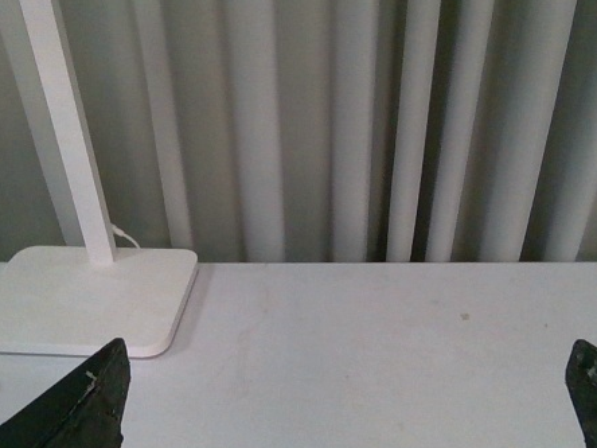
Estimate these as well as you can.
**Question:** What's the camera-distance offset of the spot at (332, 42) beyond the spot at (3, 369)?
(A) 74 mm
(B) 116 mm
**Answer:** A

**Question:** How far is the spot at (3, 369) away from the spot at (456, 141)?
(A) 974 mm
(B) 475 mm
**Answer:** B

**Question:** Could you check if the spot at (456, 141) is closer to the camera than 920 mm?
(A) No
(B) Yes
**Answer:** B

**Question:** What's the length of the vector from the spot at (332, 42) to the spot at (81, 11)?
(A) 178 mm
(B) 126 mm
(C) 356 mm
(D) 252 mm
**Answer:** D

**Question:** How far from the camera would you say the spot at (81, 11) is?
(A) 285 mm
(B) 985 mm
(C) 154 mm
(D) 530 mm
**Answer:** D

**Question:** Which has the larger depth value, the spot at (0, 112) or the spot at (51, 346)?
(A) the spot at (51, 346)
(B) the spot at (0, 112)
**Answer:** B

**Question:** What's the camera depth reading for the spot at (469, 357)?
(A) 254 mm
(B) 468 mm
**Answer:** B

